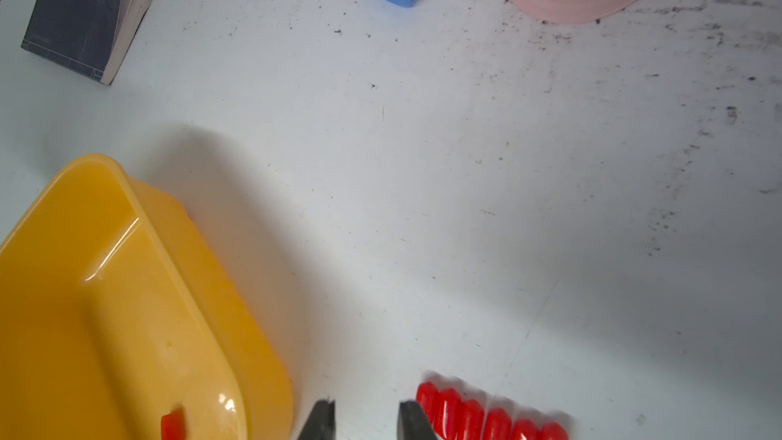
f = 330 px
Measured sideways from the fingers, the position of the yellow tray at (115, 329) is 0.203 m to the left.
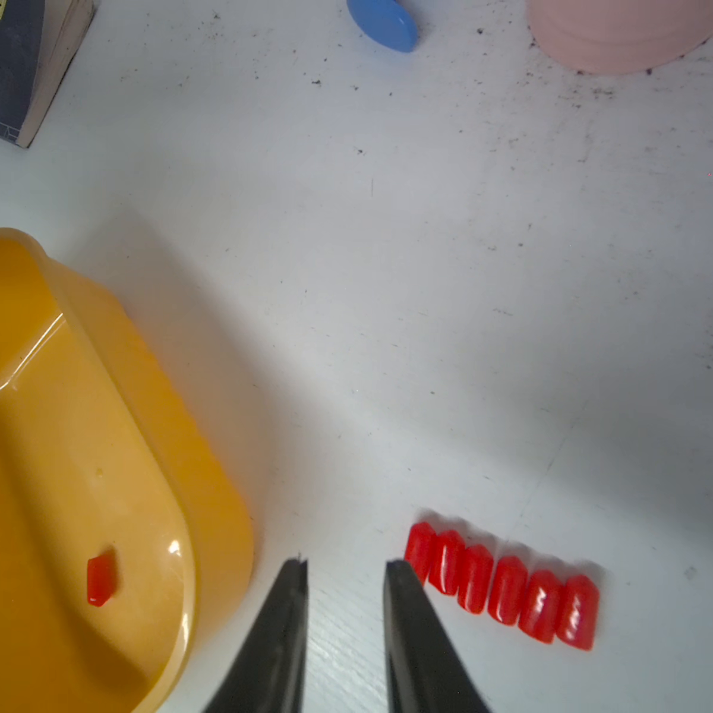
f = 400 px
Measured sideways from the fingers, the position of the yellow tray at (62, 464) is 0.176 m to the left.
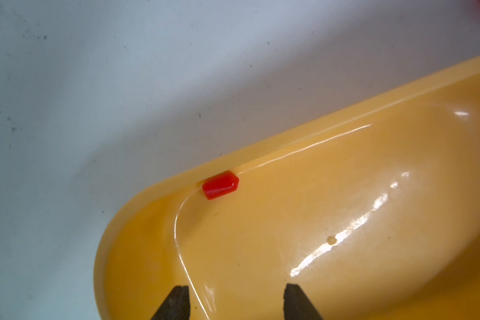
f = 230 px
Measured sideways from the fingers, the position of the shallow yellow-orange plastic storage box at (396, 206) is 0.103 m to the right.
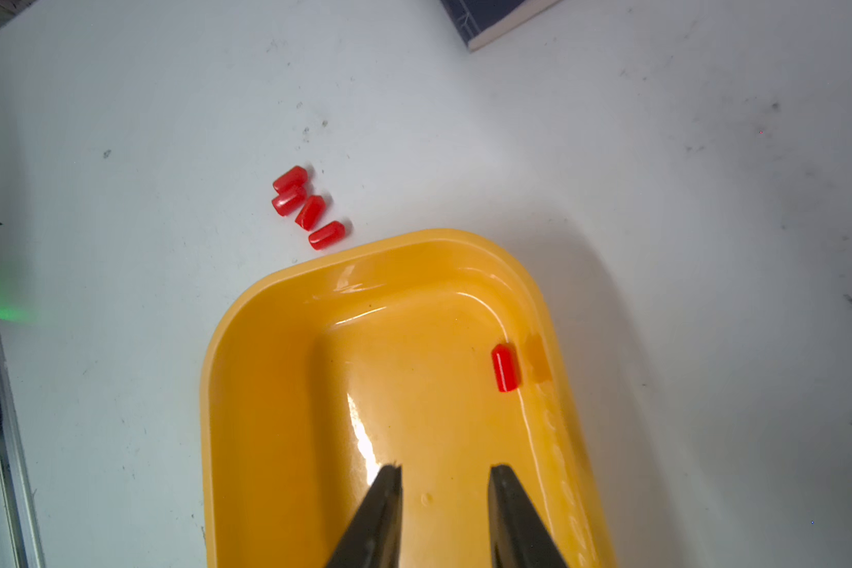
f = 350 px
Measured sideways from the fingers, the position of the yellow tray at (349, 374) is 0.057 m to the left.
